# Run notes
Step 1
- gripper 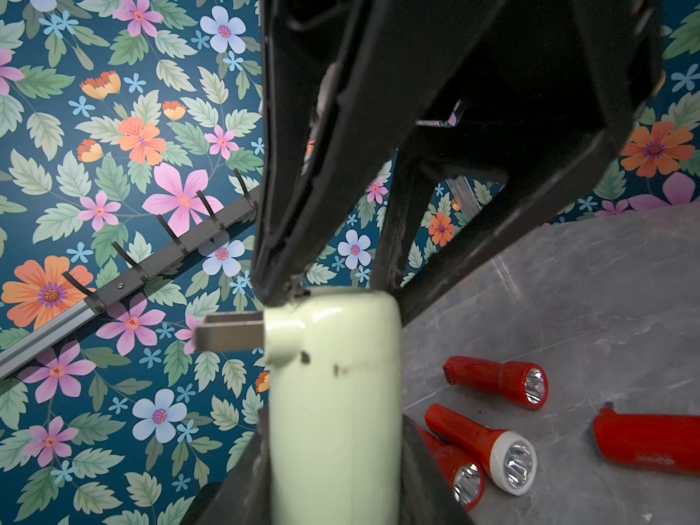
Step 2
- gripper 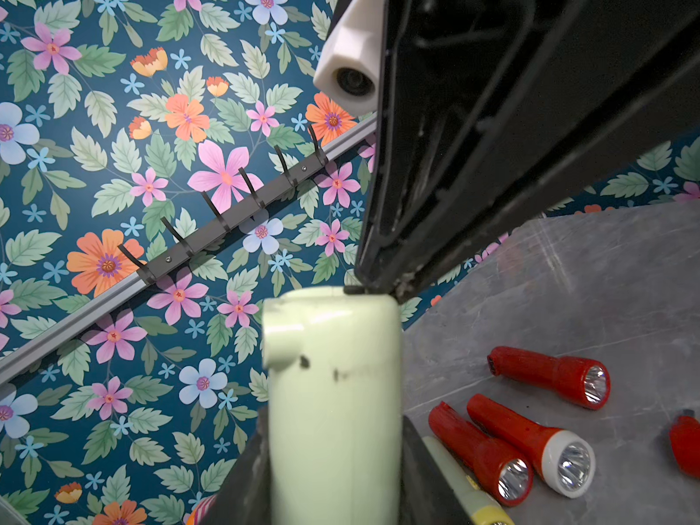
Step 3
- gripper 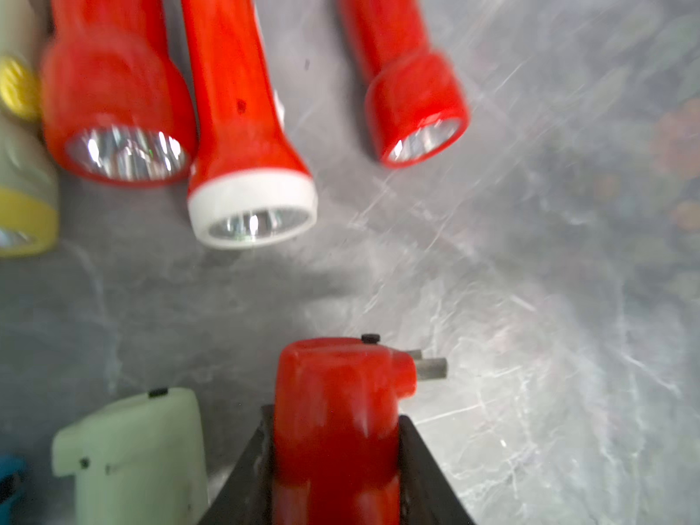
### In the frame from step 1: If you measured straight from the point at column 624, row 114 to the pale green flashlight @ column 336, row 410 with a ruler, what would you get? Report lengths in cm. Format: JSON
{"value_cm": 9.8}

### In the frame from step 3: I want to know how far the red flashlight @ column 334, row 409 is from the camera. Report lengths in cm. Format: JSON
{"value_cm": 6.7}

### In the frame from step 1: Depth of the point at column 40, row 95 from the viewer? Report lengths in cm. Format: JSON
{"value_cm": 46.2}

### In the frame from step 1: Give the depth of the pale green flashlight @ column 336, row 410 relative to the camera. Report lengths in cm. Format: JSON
{"value_cm": 6.6}

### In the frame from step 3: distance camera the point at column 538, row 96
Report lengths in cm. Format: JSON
{"value_cm": 21.7}

